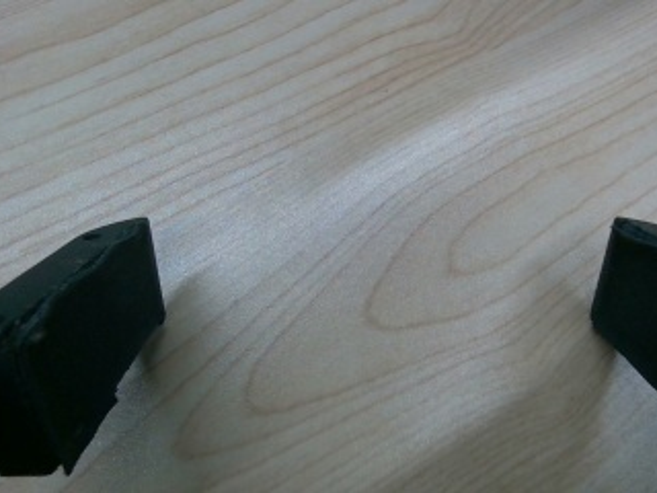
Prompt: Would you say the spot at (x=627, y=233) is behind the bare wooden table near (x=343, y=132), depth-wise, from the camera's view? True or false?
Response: False

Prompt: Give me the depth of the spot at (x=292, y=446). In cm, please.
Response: 8.6 centimetres

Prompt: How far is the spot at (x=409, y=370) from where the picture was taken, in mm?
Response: 91 millimetres

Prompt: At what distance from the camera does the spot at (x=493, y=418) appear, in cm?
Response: 8.7 centimetres

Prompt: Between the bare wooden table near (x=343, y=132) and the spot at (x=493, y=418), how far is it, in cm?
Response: 7.4 centimetres

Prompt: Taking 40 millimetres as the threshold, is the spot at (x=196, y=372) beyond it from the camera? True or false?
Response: True

